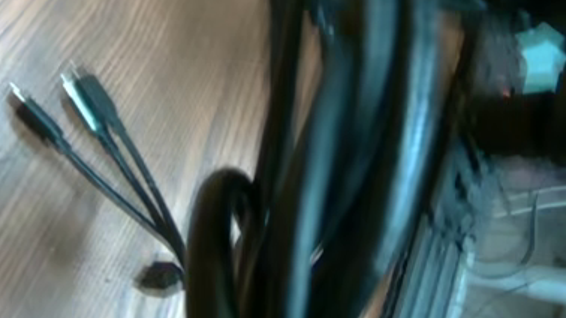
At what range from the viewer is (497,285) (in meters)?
1.741

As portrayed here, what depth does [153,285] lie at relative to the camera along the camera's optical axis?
0.294m

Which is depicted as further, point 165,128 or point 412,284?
point 412,284

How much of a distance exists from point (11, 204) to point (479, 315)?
1707mm

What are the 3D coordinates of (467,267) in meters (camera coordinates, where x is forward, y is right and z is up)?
(0.430, 0.159, -0.093)

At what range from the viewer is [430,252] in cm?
40.5

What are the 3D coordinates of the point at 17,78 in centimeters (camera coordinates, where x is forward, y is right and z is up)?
(25.4, -14.3, 4.3)

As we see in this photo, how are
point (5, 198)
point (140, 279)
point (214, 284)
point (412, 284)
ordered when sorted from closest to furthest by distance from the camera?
1. point (214, 284)
2. point (5, 198)
3. point (140, 279)
4. point (412, 284)

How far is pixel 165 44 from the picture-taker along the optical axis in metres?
0.302

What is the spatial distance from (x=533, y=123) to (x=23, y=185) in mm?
348

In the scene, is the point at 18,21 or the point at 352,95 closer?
the point at 352,95

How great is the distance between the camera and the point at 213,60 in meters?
0.321

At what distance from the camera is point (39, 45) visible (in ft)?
0.854

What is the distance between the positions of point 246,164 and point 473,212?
0.709 ft

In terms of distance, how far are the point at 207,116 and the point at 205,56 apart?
4.0 cm

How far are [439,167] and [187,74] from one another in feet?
0.736

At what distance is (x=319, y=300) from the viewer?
7.3 centimetres

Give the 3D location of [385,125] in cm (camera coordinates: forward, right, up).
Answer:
(7.3, 1.5, 0.5)

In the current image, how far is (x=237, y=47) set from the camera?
33.2 centimetres

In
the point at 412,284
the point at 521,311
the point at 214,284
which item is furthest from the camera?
the point at 521,311

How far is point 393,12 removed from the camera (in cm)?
7.3

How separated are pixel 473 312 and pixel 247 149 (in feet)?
5.113

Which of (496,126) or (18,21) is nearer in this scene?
(18,21)
